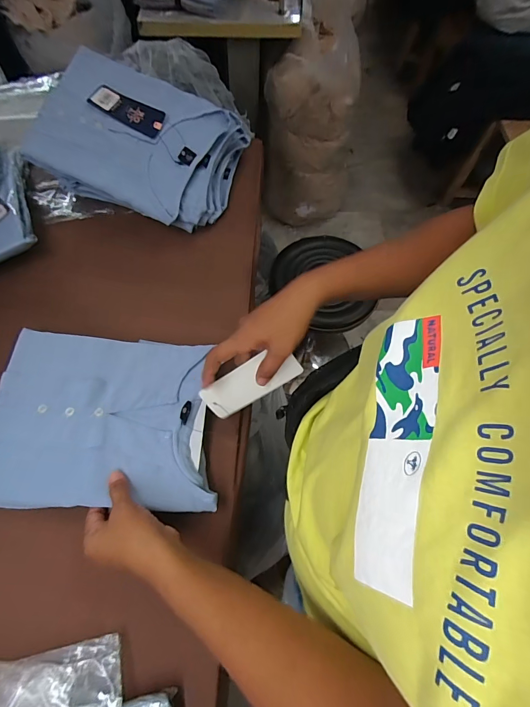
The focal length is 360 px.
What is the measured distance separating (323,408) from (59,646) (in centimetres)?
35.0

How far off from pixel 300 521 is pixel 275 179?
1481 millimetres

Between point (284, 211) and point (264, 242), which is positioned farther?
point (284, 211)

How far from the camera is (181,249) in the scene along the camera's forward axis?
0.60m

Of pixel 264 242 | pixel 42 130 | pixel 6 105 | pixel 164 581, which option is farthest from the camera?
pixel 264 242

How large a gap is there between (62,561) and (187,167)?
1.881ft

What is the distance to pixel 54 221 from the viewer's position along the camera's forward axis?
617mm

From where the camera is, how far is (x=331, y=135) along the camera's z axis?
1.33 meters

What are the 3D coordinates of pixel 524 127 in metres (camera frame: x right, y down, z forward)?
(1.018, -0.890, 1.406)

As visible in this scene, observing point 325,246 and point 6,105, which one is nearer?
point 6,105

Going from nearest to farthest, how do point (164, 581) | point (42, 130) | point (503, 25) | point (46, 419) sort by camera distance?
point (164, 581)
point (46, 419)
point (42, 130)
point (503, 25)

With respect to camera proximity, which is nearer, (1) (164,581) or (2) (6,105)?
(1) (164,581)

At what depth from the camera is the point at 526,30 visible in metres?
1.59

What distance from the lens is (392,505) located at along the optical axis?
0.589ft

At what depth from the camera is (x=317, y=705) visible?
24.3cm

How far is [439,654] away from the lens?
13.5 cm

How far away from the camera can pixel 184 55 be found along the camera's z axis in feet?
2.59

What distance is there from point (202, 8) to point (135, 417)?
1.37 meters

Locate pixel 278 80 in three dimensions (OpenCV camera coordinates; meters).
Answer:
(0.047, -0.947, 1.240)

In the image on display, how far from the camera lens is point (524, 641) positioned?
0.12 metres

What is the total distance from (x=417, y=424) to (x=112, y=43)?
76.59 inches

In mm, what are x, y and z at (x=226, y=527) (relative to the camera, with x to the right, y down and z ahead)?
(-45, 203, 417)

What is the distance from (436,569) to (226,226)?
593 mm
